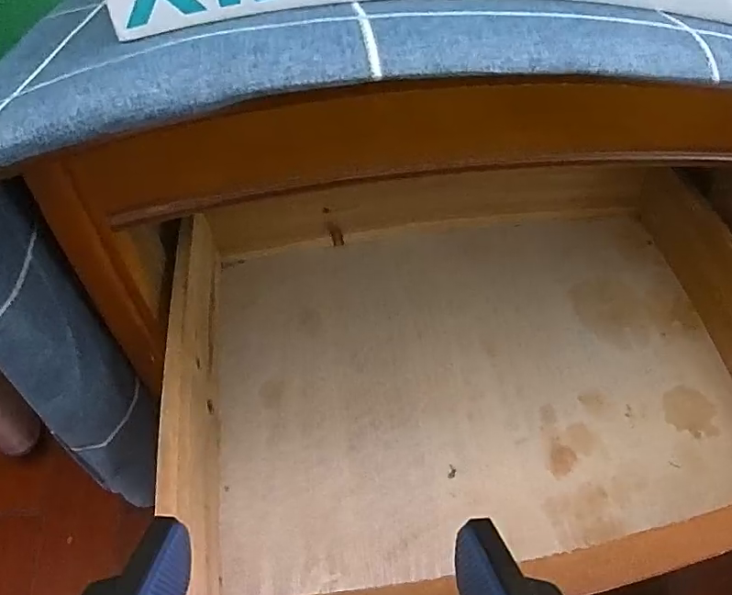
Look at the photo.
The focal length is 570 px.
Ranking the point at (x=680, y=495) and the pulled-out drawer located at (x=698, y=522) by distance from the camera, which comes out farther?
point at (x=680, y=495)
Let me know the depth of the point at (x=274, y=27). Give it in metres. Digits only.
0.17
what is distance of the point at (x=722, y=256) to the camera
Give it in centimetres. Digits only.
32
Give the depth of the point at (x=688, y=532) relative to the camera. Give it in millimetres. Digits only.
145
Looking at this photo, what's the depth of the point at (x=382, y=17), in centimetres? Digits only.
17
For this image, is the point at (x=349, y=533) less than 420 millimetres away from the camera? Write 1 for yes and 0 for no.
1
